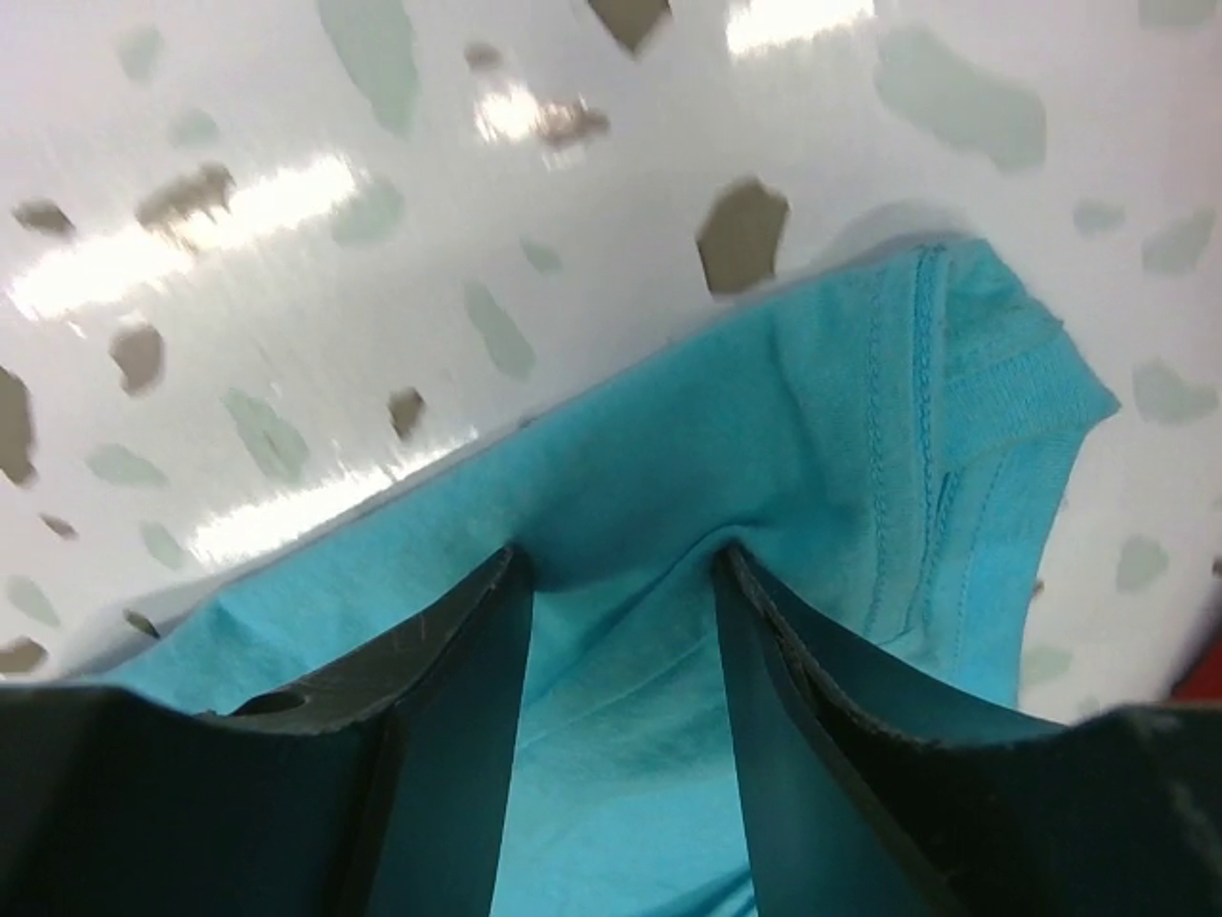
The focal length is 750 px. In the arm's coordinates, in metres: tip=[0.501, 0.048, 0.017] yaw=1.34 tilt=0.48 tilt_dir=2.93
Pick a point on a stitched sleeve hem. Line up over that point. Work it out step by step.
Stitched sleeve hem: at (936, 438)
Going straight down, the gripper lands at: (619, 560)
Gap right in the image ≈ 0.057 m
Gap up in the image ≈ 0.028 m
Image right, in the arm's axes = (cos(yaw), sin(yaw)) = (cos(1.34), sin(1.34)) = (0.229, 0.973)
Image up, in the arm's axes = (-sin(yaw), cos(yaw)) = (-0.973, 0.229)
Move = gap right · image right + gap up · image up = 0.057 · (0.229, 0.973) + 0.028 · (-0.973, 0.229) = (-0.014, 0.062) m
New position = tip + move = (0.501, 0.048) + (-0.014, 0.062) = (0.487, 0.110) m
Distance to move = √((-0.014)² + 0.062²) = 0.064 m
Already lined up (within 0.02 m)? 0.064 ≥ 0.02, so no
